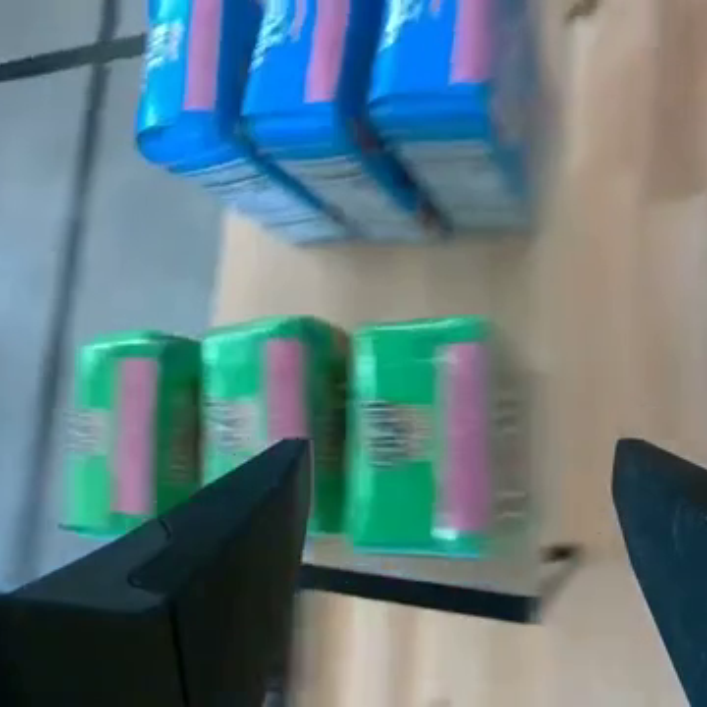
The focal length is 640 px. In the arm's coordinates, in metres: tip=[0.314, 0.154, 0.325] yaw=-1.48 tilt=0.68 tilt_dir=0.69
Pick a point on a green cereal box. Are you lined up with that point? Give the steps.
Green cereal box: at (275, 360)
Where the gripper would land if it went straight down: (648, 481)
Offset right in the picture ≈ -0.087 m
Offset up in the picture ≈ 0.037 m
Picture right, in the arm's axes = (cos(yaw), sin(yaw)) = (cos(-1.48), sin(-1.48)) = (0.091, -0.996)
Picture up, in the arm's axes = (-sin(yaw), cos(yaw)) = (0.996, 0.091)
Move = offset right · picture right + offset up · picture up = -0.087 · (0.091, -0.996) + 0.037 · (0.996, 0.091) = (0.029, 0.090) m
Goal = tip + move = (0.314, 0.154) + (0.029, 0.090) = (0.343, 0.244) m
Length of the move = √(0.029² + 0.090²) = 0.095 m
Lined up (within 0.02 m)? 0.095 ≥ 0.02, so no
